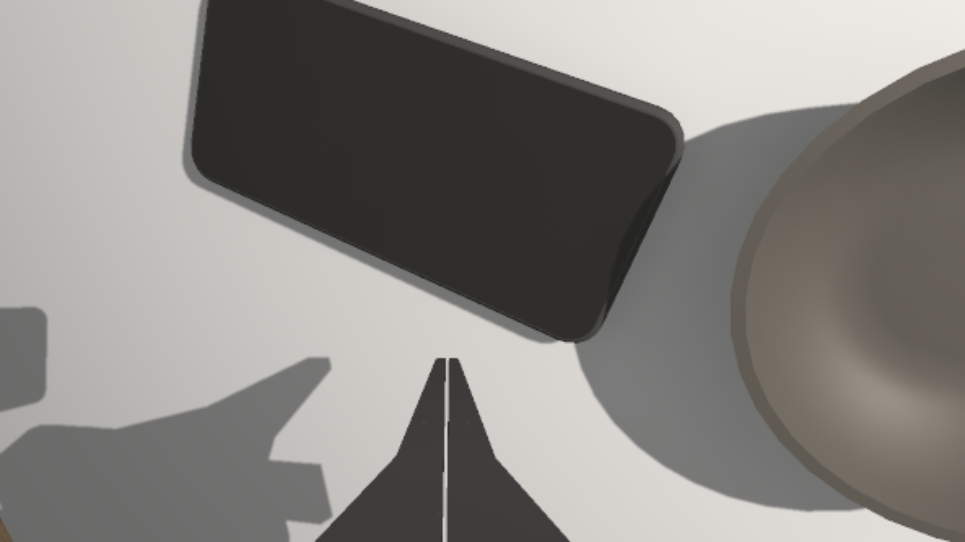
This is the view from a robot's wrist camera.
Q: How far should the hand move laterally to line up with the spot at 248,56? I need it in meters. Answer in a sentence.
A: Relative to the jaws, the side-to-side position of the spot at 248,56 is 0.061m left.
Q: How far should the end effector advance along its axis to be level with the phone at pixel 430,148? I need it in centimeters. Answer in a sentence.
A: The along-axis distance from the fingertips to the phone at pixel 430,148 works out to 4.6cm.
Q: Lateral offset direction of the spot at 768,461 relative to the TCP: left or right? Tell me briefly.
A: The spot at 768,461 is positioned to the gripper's right.
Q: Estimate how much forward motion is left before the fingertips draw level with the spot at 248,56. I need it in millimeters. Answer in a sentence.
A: The approach depth from the fingertips to the spot at 248,56 is about 69mm.
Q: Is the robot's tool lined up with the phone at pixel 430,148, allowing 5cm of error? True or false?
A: true
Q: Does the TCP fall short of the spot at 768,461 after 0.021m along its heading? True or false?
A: false
